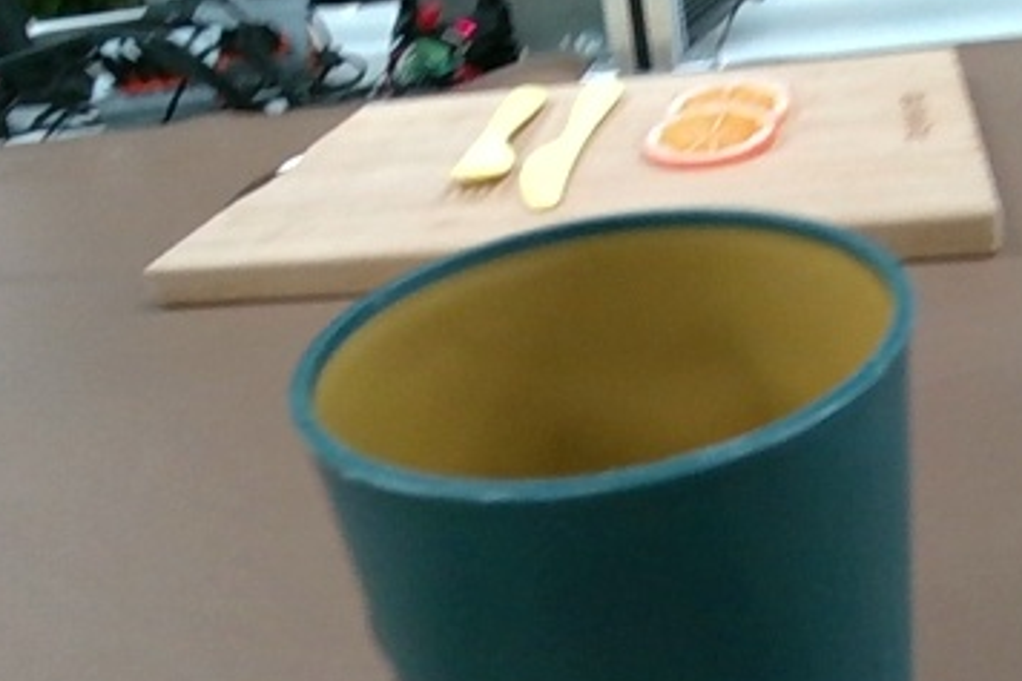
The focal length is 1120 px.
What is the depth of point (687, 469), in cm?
11.5
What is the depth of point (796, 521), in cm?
12.3
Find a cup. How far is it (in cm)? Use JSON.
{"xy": [618, 593], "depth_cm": 12.0}
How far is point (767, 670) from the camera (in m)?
0.13
